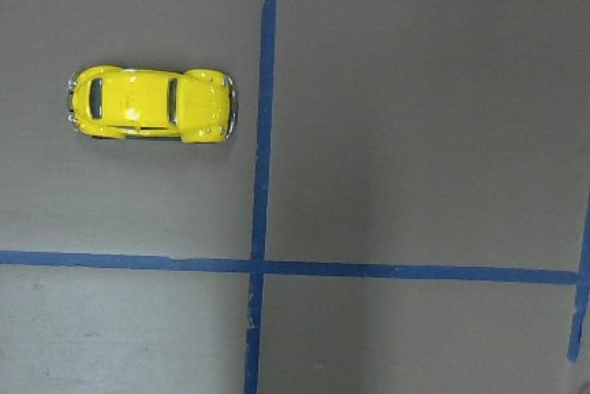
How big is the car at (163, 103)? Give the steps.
Physical span ≈ 11.4 cm
Endpoints: (67, 101), (235, 106)
Apparent span = √((235 − 67)² + (106 − 101)²) = 168 px
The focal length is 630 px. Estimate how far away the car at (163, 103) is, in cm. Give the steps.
Depth = focal length × physical span ÷ apparent span = 630 × 11.4 ÷ 168 = 42.8 cm
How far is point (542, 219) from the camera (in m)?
0.46
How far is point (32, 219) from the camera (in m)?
0.46
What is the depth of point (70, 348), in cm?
47.2
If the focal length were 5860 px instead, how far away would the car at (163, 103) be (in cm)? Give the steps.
Depth = focal length × physical span ÷ apparent span = 5860 × 11.4 ÷ 168 = 397.6 cm
